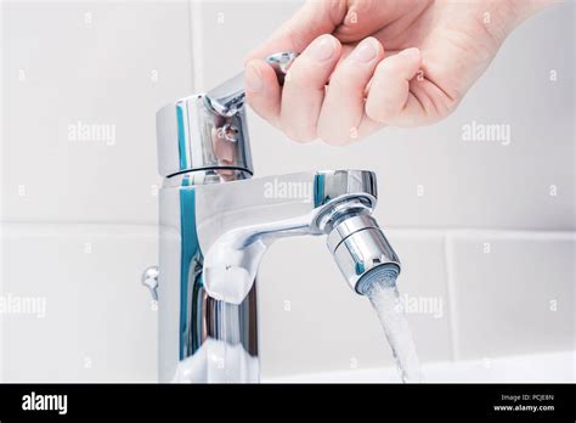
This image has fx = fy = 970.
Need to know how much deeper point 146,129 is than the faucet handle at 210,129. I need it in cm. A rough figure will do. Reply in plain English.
by 16 cm
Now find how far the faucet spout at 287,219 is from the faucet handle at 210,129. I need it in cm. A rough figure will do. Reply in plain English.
That's roughly 7 cm.
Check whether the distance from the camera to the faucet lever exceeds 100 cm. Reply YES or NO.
NO
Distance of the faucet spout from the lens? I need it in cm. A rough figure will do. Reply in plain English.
Looks like 46 cm.
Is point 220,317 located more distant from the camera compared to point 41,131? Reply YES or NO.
NO
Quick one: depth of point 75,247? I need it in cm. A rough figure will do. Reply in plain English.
Around 62 cm.
